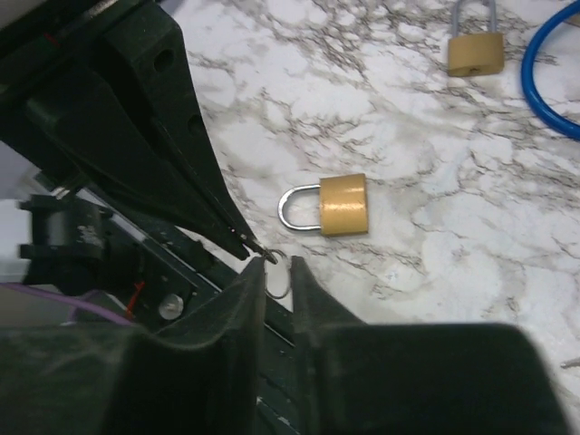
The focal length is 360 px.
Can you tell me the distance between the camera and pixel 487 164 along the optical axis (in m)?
0.36

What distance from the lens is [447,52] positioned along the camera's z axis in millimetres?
420

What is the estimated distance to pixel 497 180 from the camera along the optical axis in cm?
35.7

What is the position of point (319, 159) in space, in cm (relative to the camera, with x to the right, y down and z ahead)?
(3.2, -7.1, 42.5)

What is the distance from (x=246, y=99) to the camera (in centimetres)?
48.7

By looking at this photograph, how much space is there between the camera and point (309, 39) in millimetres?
488

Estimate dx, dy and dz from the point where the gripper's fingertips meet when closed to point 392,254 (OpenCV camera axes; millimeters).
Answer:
(109, 16, 216)

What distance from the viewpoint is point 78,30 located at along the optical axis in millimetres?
101

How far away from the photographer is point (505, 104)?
37.9cm

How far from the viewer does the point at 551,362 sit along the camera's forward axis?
0.30 metres

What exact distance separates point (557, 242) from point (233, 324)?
13.98 inches

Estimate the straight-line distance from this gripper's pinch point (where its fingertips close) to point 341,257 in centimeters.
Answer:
23.9

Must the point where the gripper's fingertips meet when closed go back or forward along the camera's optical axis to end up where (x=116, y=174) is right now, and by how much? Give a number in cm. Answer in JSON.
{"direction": "back", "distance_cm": 2.6}

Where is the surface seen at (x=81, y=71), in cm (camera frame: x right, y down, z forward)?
(-6.1, -4.3, 10.1)

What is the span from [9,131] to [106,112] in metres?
0.03

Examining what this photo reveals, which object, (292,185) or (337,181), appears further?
(292,185)

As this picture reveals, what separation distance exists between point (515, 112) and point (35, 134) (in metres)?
0.42

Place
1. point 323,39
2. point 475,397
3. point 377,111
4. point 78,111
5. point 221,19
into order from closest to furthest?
point 475,397, point 78,111, point 377,111, point 323,39, point 221,19

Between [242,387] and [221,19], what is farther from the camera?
[221,19]

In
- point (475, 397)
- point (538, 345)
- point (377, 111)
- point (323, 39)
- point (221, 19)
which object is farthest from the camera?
point (221, 19)

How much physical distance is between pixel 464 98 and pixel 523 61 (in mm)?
67

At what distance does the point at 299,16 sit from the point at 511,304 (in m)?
0.45

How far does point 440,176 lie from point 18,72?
1.193ft

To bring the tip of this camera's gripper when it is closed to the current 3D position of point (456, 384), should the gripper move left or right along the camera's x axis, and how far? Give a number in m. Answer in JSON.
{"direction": "right", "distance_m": 0.020}

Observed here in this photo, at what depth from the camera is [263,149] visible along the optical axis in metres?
0.45

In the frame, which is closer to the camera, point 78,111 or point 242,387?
point 242,387

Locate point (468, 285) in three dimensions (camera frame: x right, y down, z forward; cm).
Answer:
(16.7, 6.2, 33.5)
